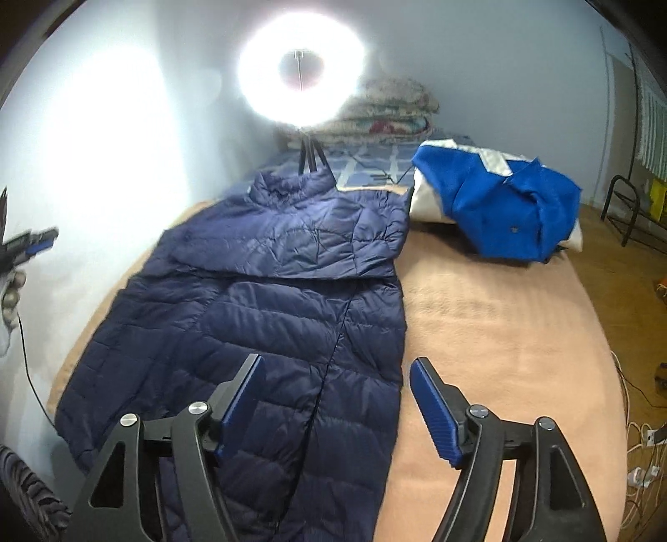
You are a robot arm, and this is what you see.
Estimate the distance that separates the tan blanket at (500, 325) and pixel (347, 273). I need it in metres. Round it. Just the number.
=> 0.20
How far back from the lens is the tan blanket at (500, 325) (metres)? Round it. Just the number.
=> 0.26
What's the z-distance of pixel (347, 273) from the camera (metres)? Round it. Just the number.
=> 0.32
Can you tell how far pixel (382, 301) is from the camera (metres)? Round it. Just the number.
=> 0.29
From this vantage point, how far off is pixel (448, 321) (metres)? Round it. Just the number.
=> 0.28
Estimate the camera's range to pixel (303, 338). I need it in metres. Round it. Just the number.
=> 0.28
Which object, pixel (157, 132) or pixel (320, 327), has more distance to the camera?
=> pixel (157, 132)
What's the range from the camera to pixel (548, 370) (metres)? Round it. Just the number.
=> 0.21
